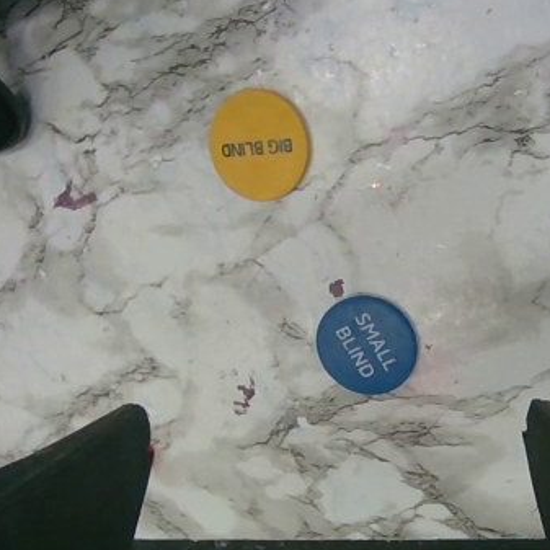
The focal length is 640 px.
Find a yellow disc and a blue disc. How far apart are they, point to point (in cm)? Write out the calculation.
Yellow disc: pixel (257, 139), depth: about 28.1 cm
Blue disc: pixel (366, 335), depth: about 29.9 cm
Difference in the image plane: about 9.9 cm
Depth difference = 29.9 - 28.1 = 1.8 cm
Distance = sqrt(difference in the image plane^2 + depth difference^2) = sqrt(9.9^2 + 1.8^2) = 10.1 cm
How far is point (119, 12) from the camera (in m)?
0.284
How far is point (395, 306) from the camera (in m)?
0.293
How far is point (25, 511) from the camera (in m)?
0.092
